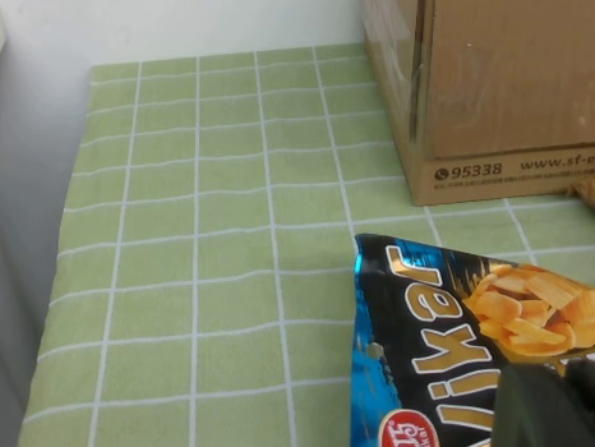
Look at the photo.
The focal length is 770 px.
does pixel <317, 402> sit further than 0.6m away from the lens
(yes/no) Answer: no
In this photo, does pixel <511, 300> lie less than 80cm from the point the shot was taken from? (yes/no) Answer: yes
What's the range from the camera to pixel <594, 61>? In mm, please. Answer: It's 408mm away.
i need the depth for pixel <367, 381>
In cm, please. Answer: About 30.0cm from the camera.
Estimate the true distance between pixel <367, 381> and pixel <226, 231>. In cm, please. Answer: About 17.4cm apart.
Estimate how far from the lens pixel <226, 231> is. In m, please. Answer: The depth is 0.450m.
